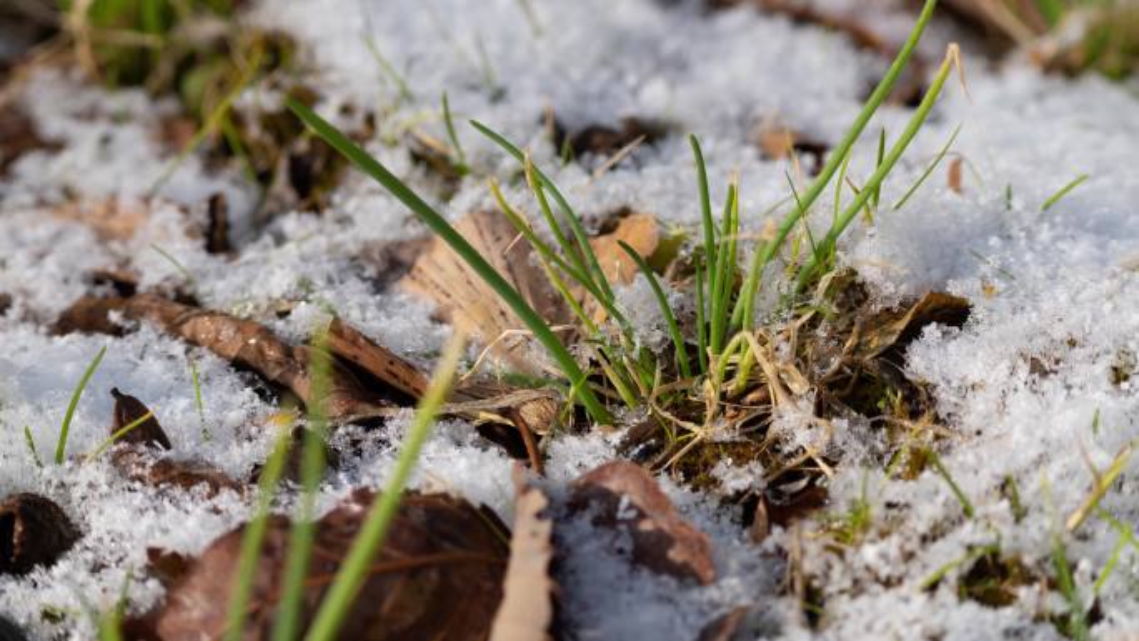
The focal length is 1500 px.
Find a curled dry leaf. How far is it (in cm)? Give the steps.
Pixel: (255, 352)
Endpoints: (132, 298), (378, 408)
Span in pixels = √((378 − 132)² + (408 − 298)²) = 269 px
Real span ≈ 5.5 cm
Distance = focal length × real span / span in pixels = 1500 × 5.5 / 269 = 30.7 cm
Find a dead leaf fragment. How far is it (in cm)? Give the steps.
Pixel: (397, 585)
Endpoints: (167, 595), (503, 561)
Span in pixels = √((503 − 167)² + (595 − 561)²) = 338 px
Real span ≈ 5.4 cm
Distance = focal length × real span / span in pixels = 1500 × 5.4 / 338 = 24.0 cm
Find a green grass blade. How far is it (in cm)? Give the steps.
Pixel: (462, 250)
Endpoints: (285, 100), (608, 413)
Span in pixels = √((608 − 285)² + (413 − 100)²) = 450 px
Real span ≈ 7.4 cm
Distance = focal length × real span / span in pixels = 1500 × 7.4 / 450 = 24.7 cm
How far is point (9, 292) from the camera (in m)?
0.346
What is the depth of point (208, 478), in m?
0.272
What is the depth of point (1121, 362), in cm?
27.0
